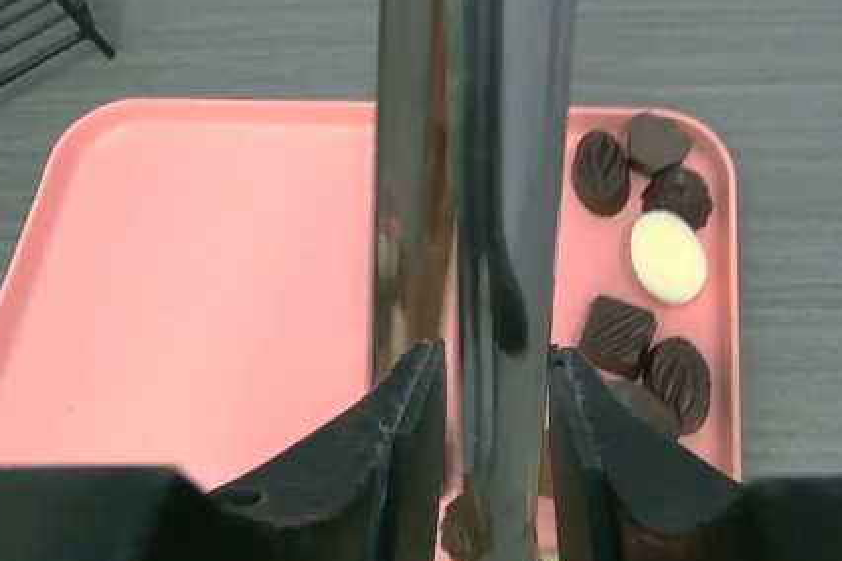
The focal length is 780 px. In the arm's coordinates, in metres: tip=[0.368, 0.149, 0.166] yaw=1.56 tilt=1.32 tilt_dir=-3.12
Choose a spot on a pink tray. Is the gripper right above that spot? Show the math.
Pink tray: pixel (196, 240)
Going straight down, the gripper lands at: (494, 366)
Error right in the image ≈ -0.152 m
Error up in the image ≈ 0.109 m
Image right, in the arm's axes = (cos(yaw), sin(yaw)) = (cos(1.56), sin(1.56)) = (0.011, 1.000)
Image up, in the arm's axes = (-sin(yaw), cos(yaw)) = (-1.000, 0.011)
Move = error right × image right + error up × image up = -0.152 × (0.011, 1.000) + 0.109 × (-1.000, 0.011) = (-0.111, -0.151) m
Target = tip + move = (0.368, 0.149) + (-0.111, -0.151) = (0.257, -0.002) m
Distance to move = √((-0.111)² + (-0.151)²) = 0.187 m
Lined up (within 0.02 m)? 0.187 ≥ 0.02, so no
